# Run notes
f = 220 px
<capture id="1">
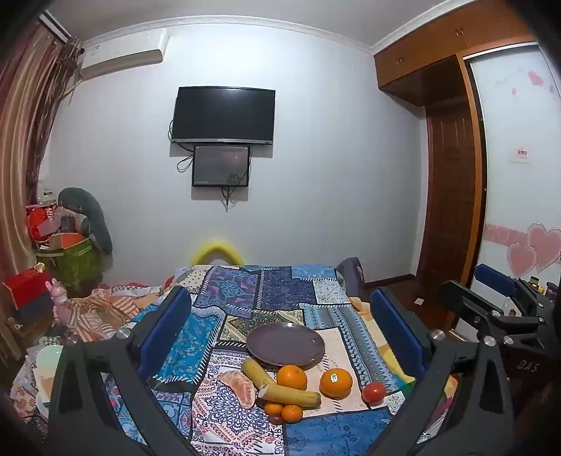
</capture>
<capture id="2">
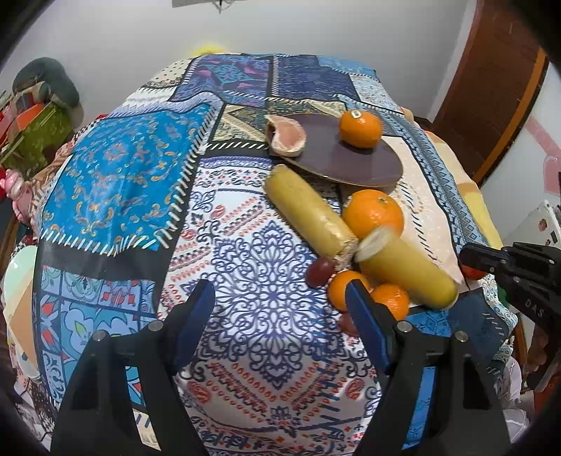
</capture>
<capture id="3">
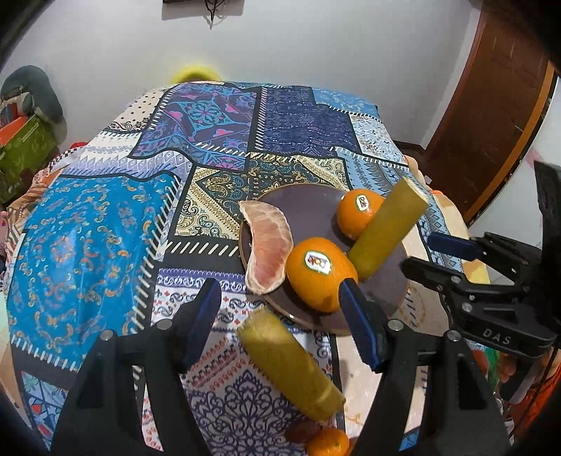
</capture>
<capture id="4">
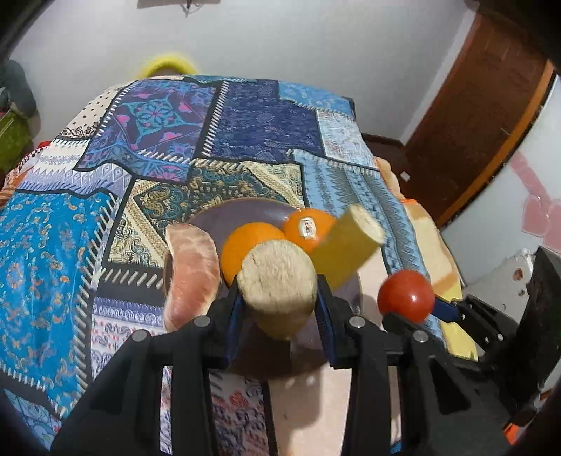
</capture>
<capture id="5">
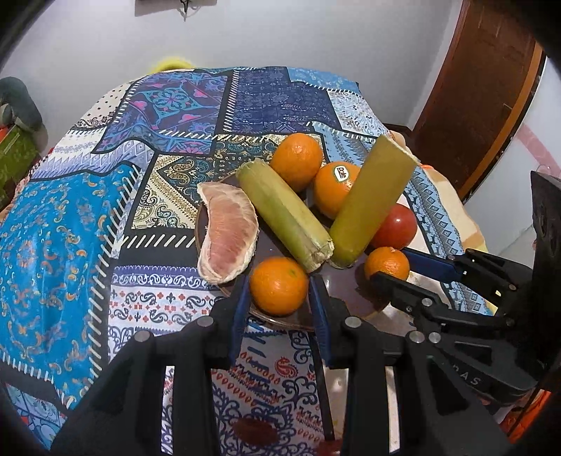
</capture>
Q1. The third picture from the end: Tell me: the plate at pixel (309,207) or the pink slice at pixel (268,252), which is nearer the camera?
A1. The pink slice

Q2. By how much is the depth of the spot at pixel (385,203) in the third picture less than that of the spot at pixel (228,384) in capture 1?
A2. 16.1 centimeters

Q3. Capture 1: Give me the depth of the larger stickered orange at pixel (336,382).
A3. 31.9 centimeters

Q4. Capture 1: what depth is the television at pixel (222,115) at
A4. 132.8 centimeters

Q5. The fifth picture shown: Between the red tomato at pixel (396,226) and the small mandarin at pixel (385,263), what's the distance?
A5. 4.2 centimeters

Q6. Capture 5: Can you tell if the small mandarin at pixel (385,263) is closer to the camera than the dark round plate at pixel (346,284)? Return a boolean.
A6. True

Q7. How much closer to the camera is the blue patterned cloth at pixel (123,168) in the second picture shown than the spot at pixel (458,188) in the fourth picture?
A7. 112.7 centimeters

